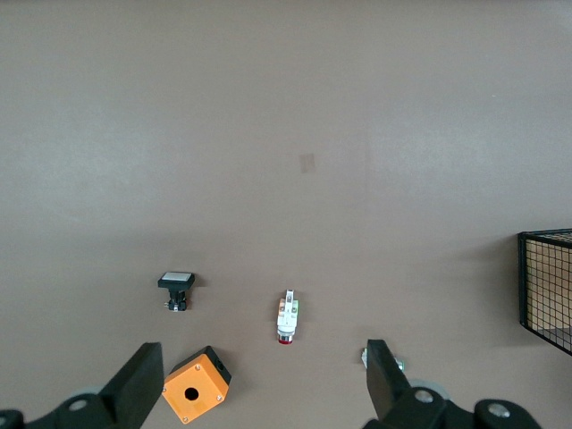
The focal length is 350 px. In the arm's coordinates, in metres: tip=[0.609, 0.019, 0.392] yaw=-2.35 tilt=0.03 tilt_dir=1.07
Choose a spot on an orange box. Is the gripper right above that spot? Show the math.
Orange box: at (195, 388)
Spot straight below the gripper: (289, 233)
Offset right in the image ≈ -0.146 m
Offset up in the image ≈ -0.224 m
Image right, in the arm's axes = (cos(yaw), sin(yaw)) = (cos(-2.35), sin(-2.35)) = (-0.703, -0.711)
Image up, in the arm's axes = (-sin(yaw), cos(yaw)) = (0.711, -0.703)
Move = offset right · image right + offset up · image up = -0.146 · (-0.703, -0.711) + (-0.224) · (0.711, -0.703) = (-0.057, 0.261) m
Goal = tip + move = (0.609, 0.019) + (-0.057, 0.261) = (0.552, 0.280) m
Length of the move = √((-0.057)² + 0.261²) = 0.267 m
Lined up (within 0.02 m)? 0.267 ≥ 0.02, so no
